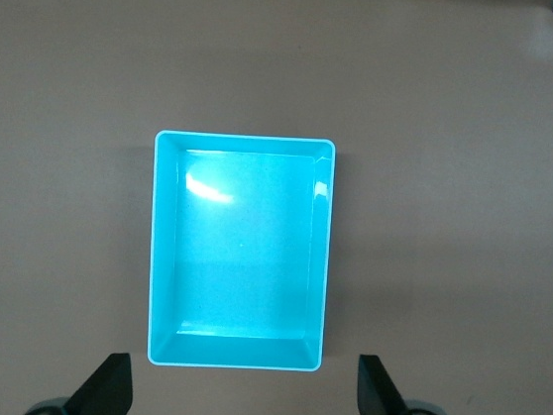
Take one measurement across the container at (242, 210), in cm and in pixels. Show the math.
Physical size ≈ 24.7 cm
Edge pixels: (150, 247), (328, 257)
Size in the image = √((328 - 150)² + (257 - 247)²) = 178 px
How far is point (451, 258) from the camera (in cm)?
63.5
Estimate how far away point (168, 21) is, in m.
0.59
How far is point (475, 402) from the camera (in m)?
0.65
